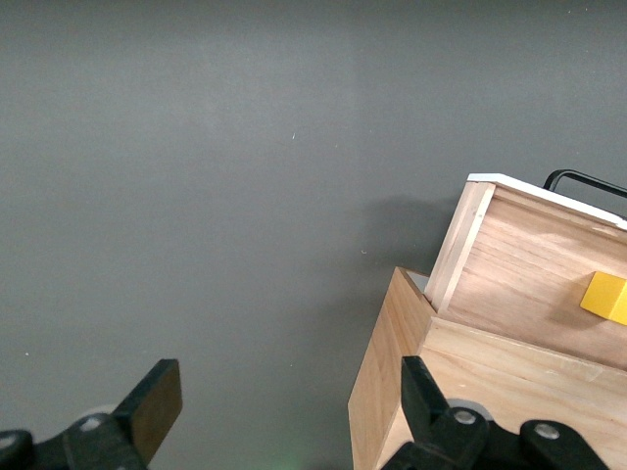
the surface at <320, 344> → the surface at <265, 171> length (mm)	292
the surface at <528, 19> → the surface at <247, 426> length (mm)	769
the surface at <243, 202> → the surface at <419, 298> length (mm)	296
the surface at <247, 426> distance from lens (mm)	662
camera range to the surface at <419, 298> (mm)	456
